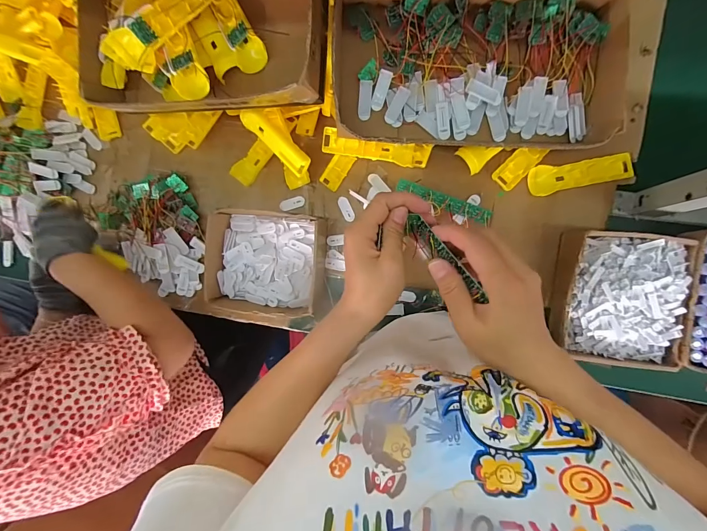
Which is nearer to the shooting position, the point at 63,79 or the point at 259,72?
the point at 259,72

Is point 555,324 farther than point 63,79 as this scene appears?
No

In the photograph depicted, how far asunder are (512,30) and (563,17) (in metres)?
0.069

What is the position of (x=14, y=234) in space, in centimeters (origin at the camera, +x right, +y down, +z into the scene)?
(-75.3, -6.8, 73.2)

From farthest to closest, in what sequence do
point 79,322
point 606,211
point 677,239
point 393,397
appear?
1. point 79,322
2. point 606,211
3. point 677,239
4. point 393,397

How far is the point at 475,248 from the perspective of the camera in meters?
0.264

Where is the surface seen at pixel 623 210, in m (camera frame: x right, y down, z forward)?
(0.466, -0.094, 0.572)

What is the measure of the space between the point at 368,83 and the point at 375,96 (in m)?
0.023

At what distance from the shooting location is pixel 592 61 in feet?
1.717

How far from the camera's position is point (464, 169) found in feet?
1.951

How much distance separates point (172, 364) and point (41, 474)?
188 mm

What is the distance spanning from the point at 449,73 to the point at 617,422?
50.8 cm

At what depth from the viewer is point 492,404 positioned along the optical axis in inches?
9.15

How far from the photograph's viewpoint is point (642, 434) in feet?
0.922

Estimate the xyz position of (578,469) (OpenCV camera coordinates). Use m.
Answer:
(0.130, 0.117, 0.191)

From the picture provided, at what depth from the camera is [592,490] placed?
182mm

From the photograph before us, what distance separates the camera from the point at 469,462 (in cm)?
20.1

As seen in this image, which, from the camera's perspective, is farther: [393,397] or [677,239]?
[677,239]

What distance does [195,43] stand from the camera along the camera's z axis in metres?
0.529

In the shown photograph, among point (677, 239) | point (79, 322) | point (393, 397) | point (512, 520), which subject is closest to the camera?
point (512, 520)

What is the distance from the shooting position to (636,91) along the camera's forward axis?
56.8 cm

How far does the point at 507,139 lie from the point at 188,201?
0.607 m

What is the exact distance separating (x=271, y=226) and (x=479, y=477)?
0.529 m
